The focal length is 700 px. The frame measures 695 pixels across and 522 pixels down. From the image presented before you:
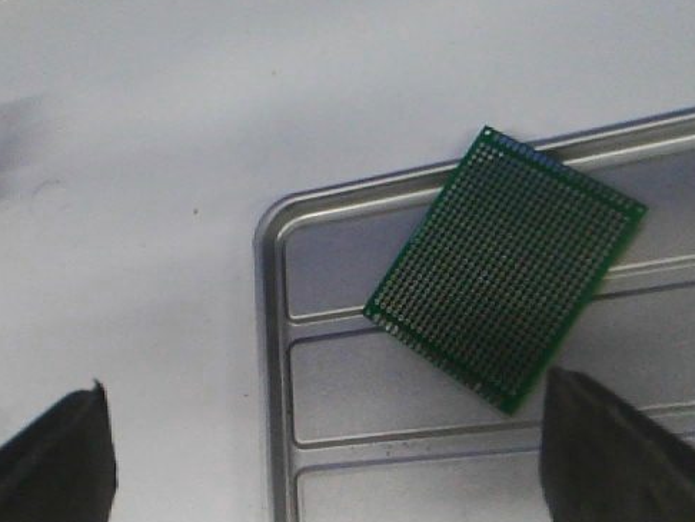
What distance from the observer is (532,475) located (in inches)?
8.86

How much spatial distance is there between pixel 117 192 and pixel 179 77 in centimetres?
6.0

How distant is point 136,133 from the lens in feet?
1.034

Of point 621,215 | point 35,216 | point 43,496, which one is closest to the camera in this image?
point 43,496

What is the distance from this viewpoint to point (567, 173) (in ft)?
0.805

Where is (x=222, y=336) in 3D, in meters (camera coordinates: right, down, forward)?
(-0.049, 0.029, 0.272)

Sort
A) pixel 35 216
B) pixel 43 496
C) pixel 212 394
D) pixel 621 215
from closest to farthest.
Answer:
pixel 43 496 < pixel 621 215 < pixel 212 394 < pixel 35 216

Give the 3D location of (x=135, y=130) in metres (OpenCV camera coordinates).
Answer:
(-0.097, -0.059, 0.316)

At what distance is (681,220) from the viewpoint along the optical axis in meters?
0.237

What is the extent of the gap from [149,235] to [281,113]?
0.076 m

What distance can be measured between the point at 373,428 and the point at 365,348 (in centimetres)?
2.8

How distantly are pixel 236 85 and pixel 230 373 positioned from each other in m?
0.128

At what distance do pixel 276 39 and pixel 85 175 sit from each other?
0.107m

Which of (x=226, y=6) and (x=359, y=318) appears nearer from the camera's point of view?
(x=359, y=318)

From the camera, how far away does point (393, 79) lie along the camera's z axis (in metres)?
0.286

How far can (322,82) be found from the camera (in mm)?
296

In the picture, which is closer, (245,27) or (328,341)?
(328,341)

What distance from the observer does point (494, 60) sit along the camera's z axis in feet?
0.907

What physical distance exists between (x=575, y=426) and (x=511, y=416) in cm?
13.2

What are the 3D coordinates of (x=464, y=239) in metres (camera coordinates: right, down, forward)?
(0.041, -0.008, 0.250)

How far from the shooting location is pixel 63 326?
0.293 meters

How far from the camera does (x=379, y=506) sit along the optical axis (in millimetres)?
234

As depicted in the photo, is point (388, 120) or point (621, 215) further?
point (388, 120)
